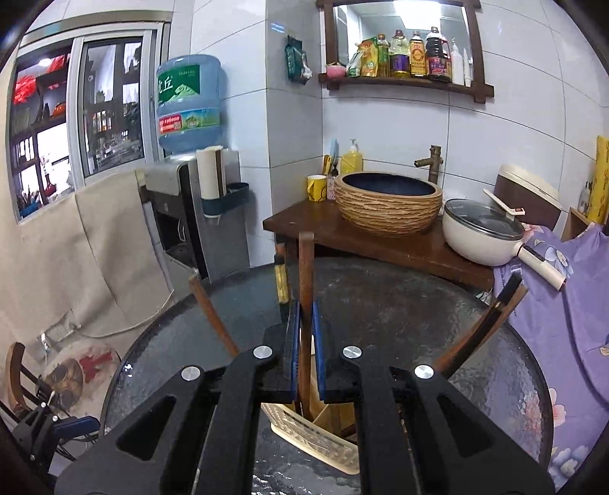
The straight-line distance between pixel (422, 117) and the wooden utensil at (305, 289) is 40 inches.
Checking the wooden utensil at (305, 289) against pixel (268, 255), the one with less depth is the wooden utensil at (305, 289).
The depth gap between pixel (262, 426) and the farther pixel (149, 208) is 26 inches.
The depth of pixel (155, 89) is 29 inches.
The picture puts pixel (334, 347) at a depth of 3 inches.
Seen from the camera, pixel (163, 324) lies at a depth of 16 inches.
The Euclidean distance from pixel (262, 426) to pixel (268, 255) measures 32 inches.
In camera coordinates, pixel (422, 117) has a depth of 31 inches.
